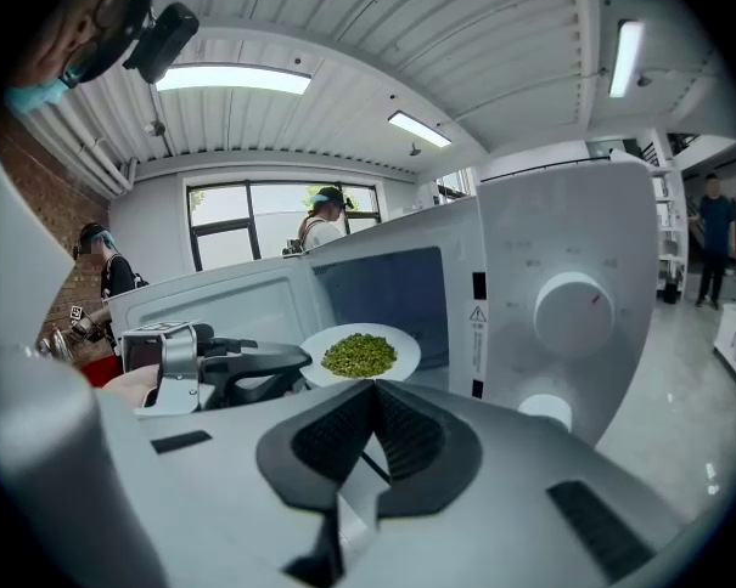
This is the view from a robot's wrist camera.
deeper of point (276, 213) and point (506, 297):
Point (276, 213)
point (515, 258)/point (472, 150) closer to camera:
Point (515, 258)
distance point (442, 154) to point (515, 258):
3.20 m
